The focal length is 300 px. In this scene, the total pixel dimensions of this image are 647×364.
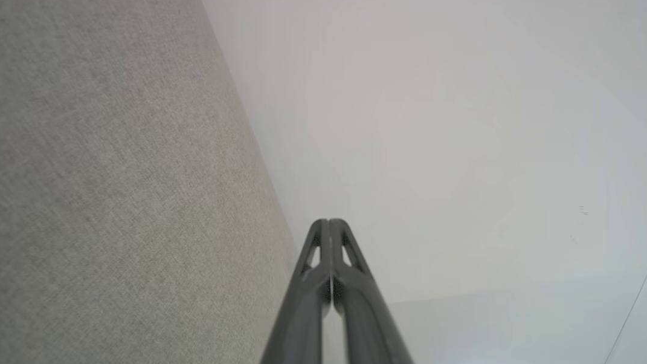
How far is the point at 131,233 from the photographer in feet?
0.61

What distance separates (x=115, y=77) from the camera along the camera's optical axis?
0.649 feet

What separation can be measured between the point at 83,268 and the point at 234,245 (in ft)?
0.48

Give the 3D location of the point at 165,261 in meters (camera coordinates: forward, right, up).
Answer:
(0.207, -0.109, -0.055)

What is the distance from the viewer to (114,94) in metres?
0.19

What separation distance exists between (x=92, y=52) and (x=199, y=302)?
0.19 metres

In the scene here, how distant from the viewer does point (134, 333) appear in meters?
0.18

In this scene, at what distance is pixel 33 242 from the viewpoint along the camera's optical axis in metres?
0.14

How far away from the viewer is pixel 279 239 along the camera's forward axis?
0.43 metres

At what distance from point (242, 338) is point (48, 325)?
170 millimetres

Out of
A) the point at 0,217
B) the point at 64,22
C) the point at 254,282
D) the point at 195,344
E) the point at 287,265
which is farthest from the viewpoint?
the point at 287,265

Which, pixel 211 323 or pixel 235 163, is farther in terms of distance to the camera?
pixel 235 163

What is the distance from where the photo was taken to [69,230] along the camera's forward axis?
15.2cm

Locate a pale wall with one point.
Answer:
(476, 124)

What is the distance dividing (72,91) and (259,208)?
23.2 cm

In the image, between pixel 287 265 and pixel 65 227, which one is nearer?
pixel 65 227

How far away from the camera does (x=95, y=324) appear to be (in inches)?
6.13

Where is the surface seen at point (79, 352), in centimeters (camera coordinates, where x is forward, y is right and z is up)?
(14.7, -12.2, -8.5)
